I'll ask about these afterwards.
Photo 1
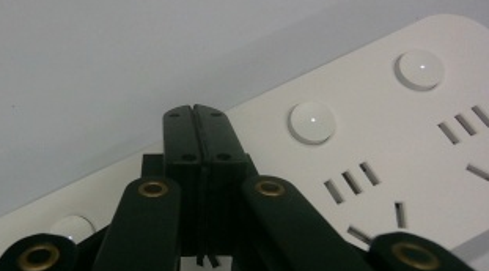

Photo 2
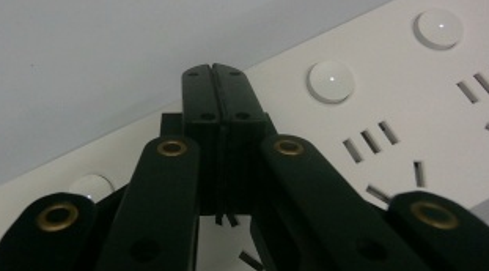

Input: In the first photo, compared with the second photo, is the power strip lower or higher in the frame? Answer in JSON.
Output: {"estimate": "lower"}
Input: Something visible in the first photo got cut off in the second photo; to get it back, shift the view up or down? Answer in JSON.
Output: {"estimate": "up"}
